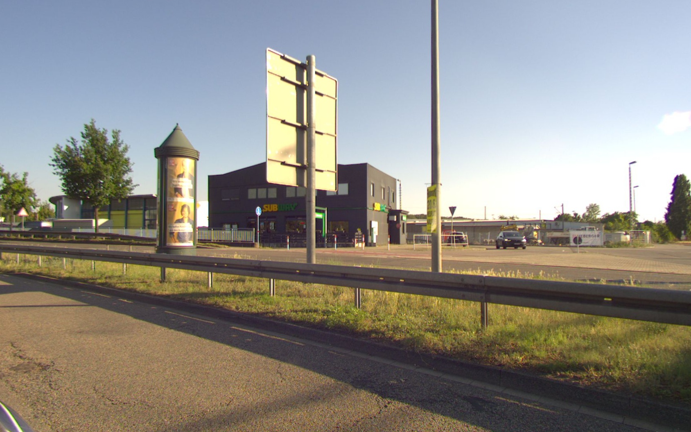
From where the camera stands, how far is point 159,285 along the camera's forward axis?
9651 mm

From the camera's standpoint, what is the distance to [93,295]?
915 centimetres

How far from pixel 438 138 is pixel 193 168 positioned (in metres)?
11.6

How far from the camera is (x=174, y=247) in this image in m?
15.8

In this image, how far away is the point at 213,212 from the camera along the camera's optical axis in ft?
142

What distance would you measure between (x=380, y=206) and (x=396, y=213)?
3942 mm

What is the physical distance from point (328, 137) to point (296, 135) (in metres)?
1.24

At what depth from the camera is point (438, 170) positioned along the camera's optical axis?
798 cm

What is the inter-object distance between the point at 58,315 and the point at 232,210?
1404 inches

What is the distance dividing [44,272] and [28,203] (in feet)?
113

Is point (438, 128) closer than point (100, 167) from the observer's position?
Yes

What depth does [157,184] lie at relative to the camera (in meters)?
16.1

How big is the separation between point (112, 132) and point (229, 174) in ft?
36.7

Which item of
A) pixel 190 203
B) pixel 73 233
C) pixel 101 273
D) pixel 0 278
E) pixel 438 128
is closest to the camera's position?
pixel 438 128

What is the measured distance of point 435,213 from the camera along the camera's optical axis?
7850mm

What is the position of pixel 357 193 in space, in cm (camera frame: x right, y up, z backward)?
(110, 201, -3711)

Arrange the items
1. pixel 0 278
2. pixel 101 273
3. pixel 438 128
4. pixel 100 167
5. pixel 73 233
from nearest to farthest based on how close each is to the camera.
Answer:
pixel 438 128, pixel 101 273, pixel 0 278, pixel 100 167, pixel 73 233

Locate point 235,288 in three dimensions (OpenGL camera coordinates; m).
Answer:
(-2.39, -1.53, -8.79)

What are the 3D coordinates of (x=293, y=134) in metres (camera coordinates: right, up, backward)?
(-1.26, 1.94, -9.95)

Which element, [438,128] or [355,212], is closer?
[438,128]

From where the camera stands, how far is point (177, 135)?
16.4 metres

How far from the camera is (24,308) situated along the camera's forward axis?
7753 mm

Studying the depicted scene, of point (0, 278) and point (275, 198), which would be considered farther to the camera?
point (275, 198)
